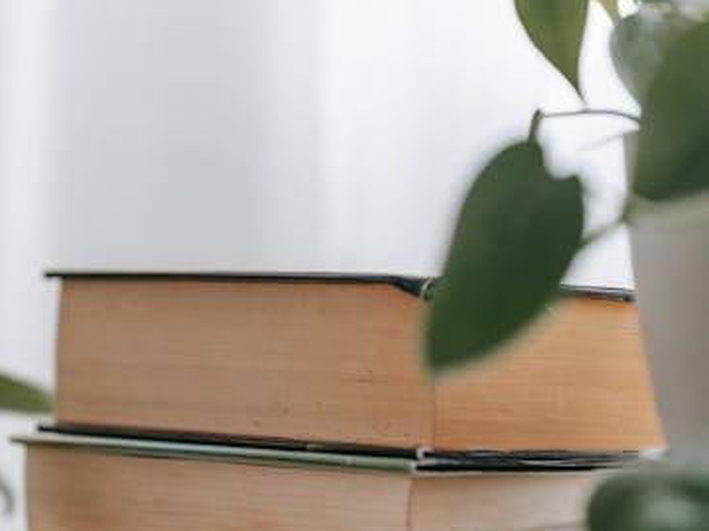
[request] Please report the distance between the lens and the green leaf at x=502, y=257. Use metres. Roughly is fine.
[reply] around 1.04 m
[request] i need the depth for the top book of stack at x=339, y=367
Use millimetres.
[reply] around 1214 mm
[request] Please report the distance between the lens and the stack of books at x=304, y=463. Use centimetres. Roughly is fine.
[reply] around 121 cm
